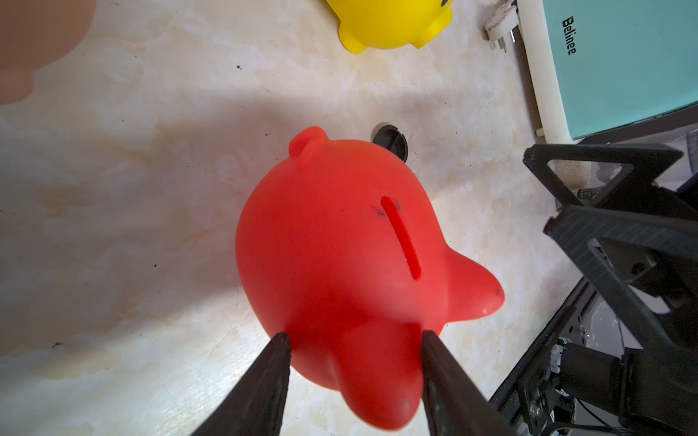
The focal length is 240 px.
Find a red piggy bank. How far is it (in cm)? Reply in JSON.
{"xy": [354, 277], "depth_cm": 8.8}
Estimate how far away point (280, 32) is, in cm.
18.0
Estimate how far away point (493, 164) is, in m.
0.319
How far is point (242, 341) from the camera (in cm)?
15.3
